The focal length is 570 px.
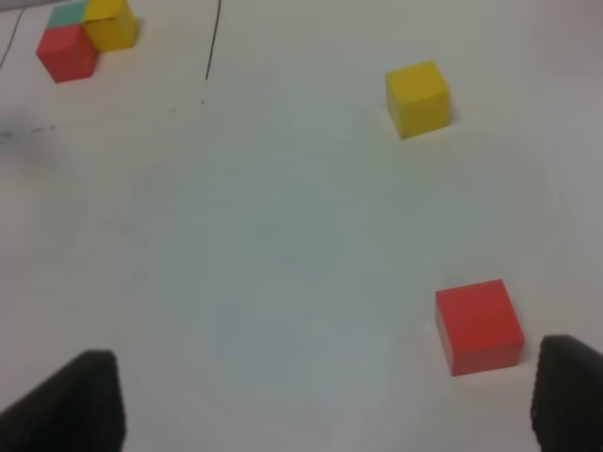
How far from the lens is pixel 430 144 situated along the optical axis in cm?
43.2

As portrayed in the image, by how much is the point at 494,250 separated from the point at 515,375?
8.4 centimetres

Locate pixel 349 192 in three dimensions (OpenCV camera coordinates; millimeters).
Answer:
(33, -25, 418)

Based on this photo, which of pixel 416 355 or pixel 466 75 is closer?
pixel 416 355

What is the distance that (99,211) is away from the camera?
1.455 ft

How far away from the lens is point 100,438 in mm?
108

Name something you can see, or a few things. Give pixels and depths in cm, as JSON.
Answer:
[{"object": "loose red cube", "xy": [480, 325], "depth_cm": 30.9}]

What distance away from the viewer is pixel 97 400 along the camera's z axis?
0.349ft

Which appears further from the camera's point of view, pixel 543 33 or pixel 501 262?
pixel 543 33

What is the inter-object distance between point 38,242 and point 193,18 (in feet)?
0.917

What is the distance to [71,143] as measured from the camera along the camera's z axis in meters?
0.495

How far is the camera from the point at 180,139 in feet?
1.570

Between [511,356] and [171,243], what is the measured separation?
23.9cm

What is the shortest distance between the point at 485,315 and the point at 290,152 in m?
0.206

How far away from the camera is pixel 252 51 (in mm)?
534

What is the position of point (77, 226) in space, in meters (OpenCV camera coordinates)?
(-0.171, 0.000, 0.437)

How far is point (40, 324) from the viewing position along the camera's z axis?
0.389 meters
